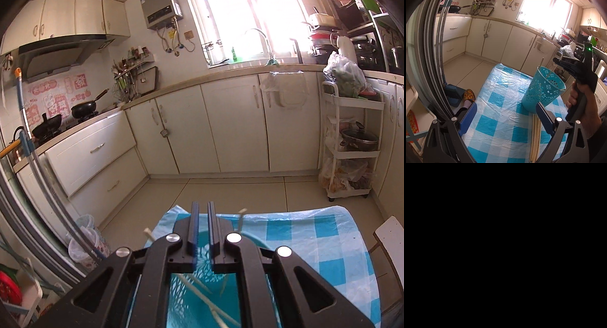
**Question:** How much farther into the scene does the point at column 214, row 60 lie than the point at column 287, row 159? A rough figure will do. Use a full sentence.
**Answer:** The point at column 214, row 60 is more remote from the camera than the point at column 287, row 159 by 337mm.

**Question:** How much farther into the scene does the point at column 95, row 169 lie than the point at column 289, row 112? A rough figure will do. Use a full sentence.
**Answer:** The point at column 95, row 169 is more remote from the camera than the point at column 289, row 112 by 134mm.

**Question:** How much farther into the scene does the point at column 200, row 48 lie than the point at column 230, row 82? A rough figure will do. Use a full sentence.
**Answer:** The point at column 200, row 48 is more remote from the camera than the point at column 230, row 82 by 380mm.

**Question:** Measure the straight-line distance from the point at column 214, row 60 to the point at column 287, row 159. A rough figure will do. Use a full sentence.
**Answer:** Between the point at column 214, row 60 and the point at column 287, row 159, the distance is 1140mm.

